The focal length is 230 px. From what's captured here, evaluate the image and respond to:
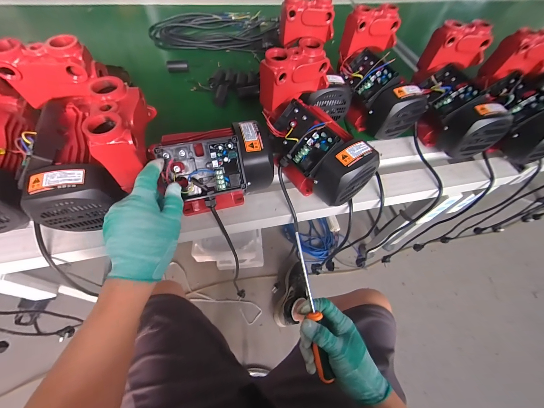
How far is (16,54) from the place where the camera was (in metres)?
0.328

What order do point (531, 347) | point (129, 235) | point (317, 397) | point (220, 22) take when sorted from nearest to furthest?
point (129, 235), point (317, 397), point (220, 22), point (531, 347)

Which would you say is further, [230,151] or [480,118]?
[480,118]

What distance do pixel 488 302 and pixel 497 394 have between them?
0.367 meters

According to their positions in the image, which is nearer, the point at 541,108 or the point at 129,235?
the point at 129,235

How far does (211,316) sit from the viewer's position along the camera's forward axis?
0.999m

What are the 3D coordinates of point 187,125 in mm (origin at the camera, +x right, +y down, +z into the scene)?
(-205, -191, 560)

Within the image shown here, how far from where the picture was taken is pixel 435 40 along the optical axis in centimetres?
52.1

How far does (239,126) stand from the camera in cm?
39.7

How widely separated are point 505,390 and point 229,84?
1.464 meters

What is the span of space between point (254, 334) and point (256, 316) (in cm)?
7.0

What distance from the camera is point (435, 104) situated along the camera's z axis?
530 mm

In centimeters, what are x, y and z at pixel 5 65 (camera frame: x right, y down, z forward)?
(-37.4, -19.5, 32.4)

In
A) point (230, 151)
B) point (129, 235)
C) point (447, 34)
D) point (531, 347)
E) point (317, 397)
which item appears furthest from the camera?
point (531, 347)

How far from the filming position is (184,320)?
19.82 inches

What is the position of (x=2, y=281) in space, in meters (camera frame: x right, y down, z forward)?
(-0.595, 0.171, 0.509)

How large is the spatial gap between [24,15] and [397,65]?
2.656 meters

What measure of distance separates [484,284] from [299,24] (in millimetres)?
1430

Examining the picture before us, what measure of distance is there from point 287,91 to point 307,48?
0.077 meters

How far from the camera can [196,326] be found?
50.9cm

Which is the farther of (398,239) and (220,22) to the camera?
(398,239)

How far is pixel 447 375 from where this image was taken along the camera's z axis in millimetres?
886

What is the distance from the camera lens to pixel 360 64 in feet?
1.844
